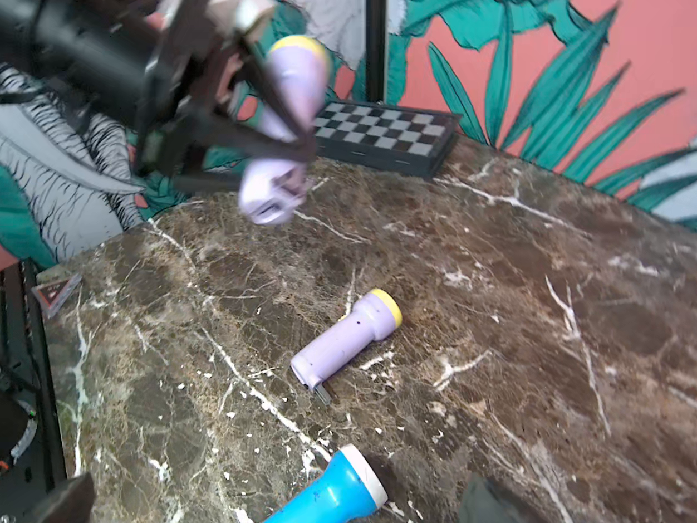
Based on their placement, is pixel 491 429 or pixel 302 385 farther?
pixel 302 385

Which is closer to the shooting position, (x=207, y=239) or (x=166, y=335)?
(x=166, y=335)

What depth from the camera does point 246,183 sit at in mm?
228

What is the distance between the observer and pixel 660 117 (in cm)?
52.7

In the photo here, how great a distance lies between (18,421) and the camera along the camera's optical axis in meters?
0.315

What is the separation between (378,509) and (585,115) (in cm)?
53.9

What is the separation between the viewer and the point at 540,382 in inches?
15.17

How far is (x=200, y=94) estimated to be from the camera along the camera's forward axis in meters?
0.178

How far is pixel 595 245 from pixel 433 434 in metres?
0.305

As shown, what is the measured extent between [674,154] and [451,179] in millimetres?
240

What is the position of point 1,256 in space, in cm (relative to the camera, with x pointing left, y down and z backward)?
(55.2, -0.9, -50.1)

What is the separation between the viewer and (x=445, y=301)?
454 millimetres

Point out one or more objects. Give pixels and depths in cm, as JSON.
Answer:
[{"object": "lilac flashlight", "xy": [292, 76], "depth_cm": 25.1}]

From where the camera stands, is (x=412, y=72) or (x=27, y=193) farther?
(x=412, y=72)

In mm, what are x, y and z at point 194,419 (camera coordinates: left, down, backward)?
(159, 152, -355)

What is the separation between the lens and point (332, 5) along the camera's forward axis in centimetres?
68.5

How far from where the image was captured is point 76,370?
0.391 meters

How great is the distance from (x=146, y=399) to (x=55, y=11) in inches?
13.22
